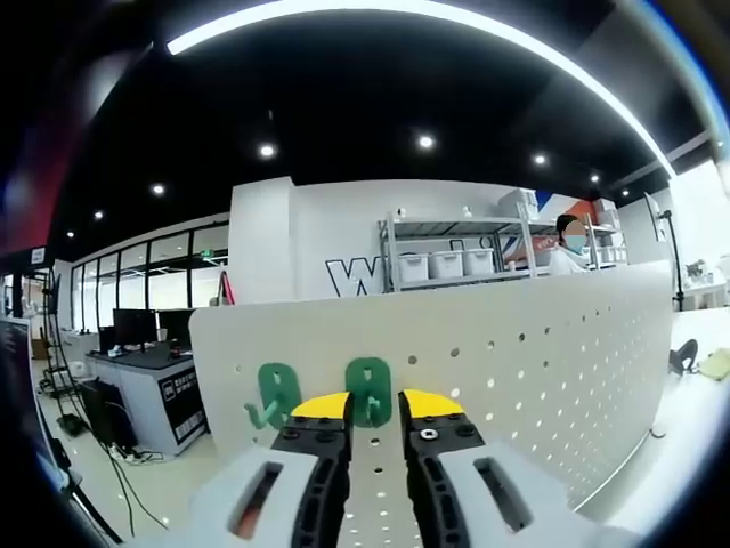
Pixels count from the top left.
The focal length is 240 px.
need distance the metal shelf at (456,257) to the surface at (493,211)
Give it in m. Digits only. 1.32
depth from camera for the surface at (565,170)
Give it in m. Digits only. 2.64
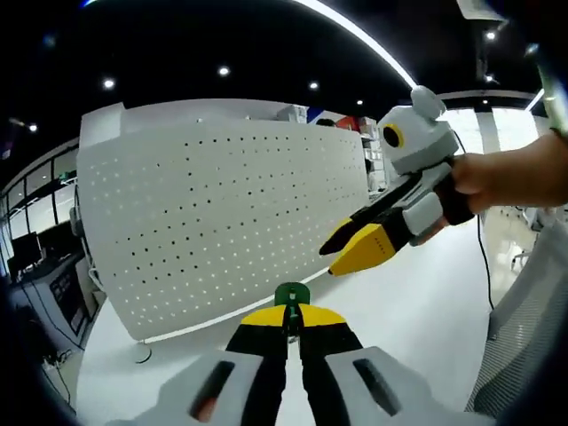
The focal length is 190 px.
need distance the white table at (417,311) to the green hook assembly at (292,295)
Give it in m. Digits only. 0.28
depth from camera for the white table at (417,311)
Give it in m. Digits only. 0.24
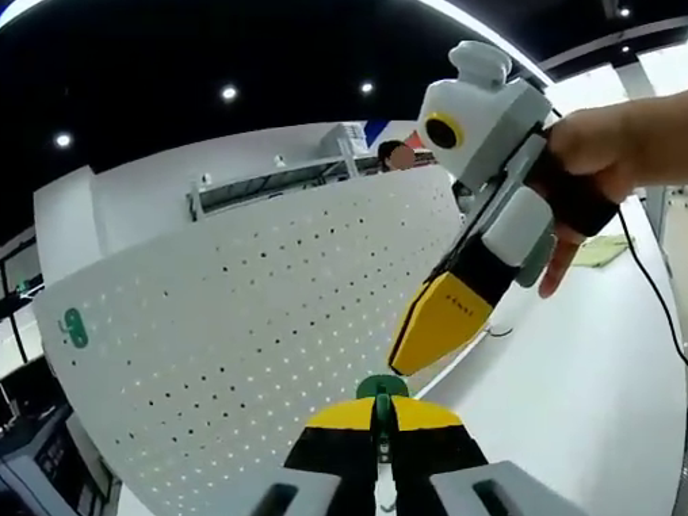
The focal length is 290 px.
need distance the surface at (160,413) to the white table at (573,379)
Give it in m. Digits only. 0.53
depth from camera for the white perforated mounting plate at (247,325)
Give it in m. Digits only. 0.32
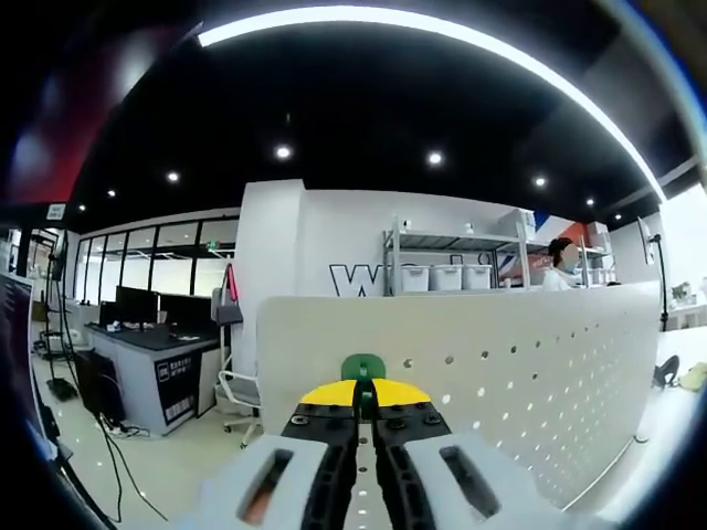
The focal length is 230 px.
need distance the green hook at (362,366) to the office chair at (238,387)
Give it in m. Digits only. 1.80
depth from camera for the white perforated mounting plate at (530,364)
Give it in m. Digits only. 0.12
